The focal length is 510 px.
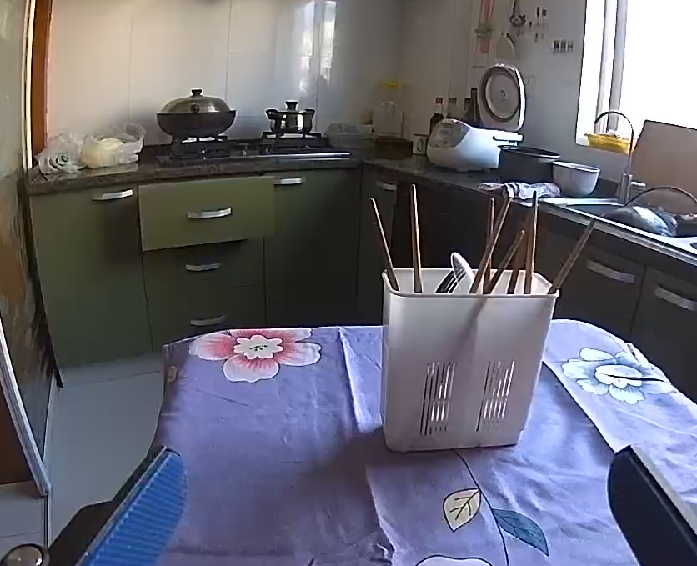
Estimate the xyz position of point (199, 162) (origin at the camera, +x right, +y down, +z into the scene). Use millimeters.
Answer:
(-544, -437, 1780)

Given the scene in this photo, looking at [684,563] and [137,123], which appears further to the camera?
[137,123]

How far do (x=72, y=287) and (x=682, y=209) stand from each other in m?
1.999

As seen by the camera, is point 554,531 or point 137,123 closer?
point 554,531

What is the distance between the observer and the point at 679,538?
0.228 ft

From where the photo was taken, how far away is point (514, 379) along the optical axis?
1.403 ft

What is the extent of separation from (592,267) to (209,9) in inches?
77.58

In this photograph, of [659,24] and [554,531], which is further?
[659,24]

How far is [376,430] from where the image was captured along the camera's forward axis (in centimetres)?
48.4

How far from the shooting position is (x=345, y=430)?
48.1cm

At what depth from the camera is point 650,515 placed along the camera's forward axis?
0.081 meters

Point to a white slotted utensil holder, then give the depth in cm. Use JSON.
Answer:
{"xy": [462, 361], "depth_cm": 41.6}

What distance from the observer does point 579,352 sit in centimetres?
64.2

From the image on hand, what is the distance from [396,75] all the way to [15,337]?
2.154 meters

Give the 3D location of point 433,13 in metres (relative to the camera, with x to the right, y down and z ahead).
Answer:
(0.389, -1.323, 2.242)

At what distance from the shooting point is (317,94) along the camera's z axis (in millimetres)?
2410

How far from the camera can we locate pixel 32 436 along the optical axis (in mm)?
1187

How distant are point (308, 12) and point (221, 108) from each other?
78.3 cm

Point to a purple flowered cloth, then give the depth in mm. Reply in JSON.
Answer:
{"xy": [402, 540], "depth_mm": 347}
